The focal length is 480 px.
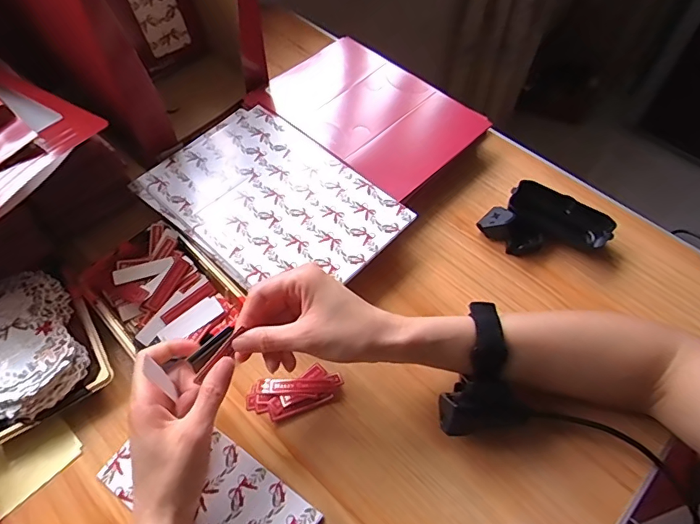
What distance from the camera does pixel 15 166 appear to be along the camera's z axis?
1.380ft

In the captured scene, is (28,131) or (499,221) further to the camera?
(499,221)

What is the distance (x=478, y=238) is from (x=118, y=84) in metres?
0.41

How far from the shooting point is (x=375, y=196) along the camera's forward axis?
0.52 meters

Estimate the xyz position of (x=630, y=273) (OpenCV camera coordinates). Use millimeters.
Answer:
(298, 12, 506)

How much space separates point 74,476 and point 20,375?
9.7 cm

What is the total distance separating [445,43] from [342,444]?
1.48 meters

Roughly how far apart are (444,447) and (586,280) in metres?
0.23

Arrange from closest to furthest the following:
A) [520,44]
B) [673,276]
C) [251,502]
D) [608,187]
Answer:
1. [251,502]
2. [673,276]
3. [520,44]
4. [608,187]

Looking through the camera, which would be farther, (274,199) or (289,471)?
(274,199)

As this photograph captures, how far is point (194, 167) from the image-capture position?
54.6 cm

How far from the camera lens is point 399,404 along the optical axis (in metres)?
0.43

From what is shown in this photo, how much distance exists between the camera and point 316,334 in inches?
14.38

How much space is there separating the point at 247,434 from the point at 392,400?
5.20 inches

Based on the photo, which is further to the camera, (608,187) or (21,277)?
(608,187)

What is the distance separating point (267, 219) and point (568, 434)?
35.3 centimetres

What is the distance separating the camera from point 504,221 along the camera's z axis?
50.9 centimetres

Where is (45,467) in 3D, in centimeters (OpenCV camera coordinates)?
(-25.7, 17.4, 40.2)

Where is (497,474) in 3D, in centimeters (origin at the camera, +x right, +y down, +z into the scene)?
(12.4, 17.8, 39.8)

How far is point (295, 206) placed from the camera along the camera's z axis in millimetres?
515

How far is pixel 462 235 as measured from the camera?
534 millimetres

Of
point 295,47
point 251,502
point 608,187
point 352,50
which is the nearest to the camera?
point 251,502

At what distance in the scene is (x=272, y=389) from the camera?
0.43m
